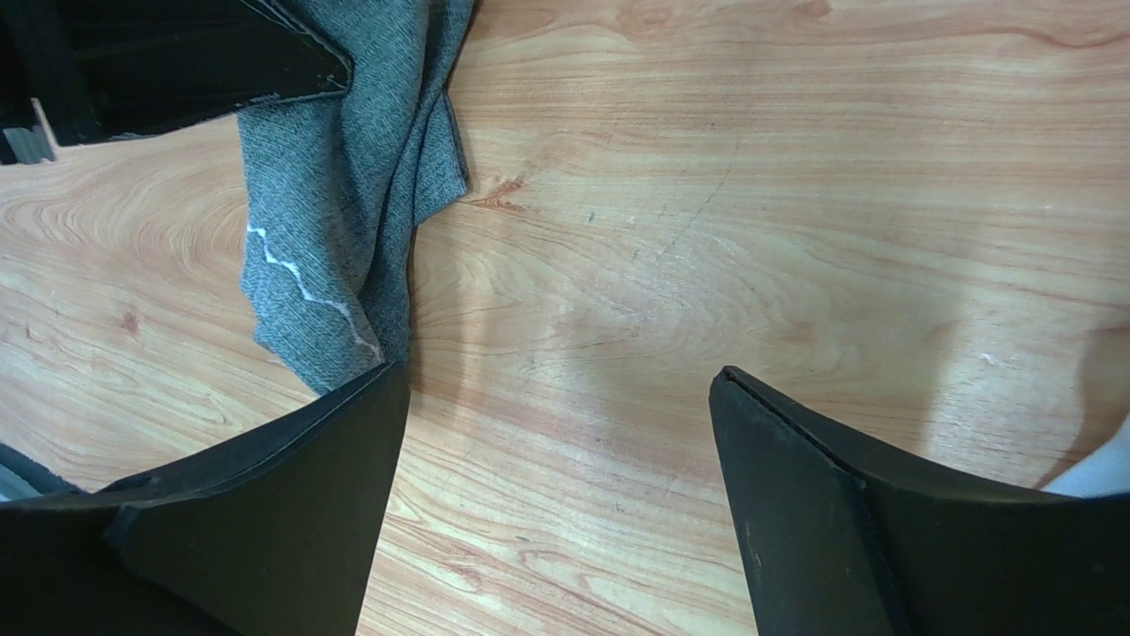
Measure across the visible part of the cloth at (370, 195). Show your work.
Actual size: about 7.1 cm
Edge pixels: (247, 191), (453, 199)
Size in the image = sqrt((453 - 247)^2 + (199 - 191)^2) = 206 px
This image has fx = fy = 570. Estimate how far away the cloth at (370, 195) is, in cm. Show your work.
Distance from the camera = focal length * actual size / size in the image = 570 * 7.1 / 206 = 19.6 cm
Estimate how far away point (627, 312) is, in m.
0.18
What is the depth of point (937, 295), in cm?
14.5
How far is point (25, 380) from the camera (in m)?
0.39
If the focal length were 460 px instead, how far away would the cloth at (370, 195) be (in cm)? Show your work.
Distance from the camera = focal length * actual size / size in the image = 460 * 7.1 / 206 = 15.9 cm
